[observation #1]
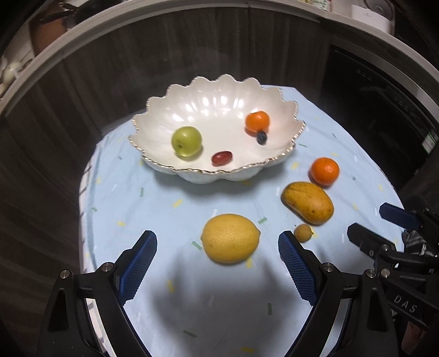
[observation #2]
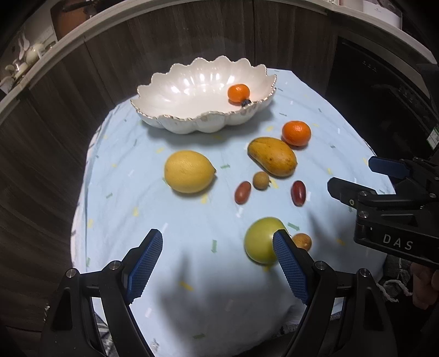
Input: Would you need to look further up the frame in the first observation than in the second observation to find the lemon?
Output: no
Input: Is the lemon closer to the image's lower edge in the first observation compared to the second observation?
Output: yes
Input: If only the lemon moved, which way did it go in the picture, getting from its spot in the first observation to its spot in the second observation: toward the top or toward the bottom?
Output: toward the top
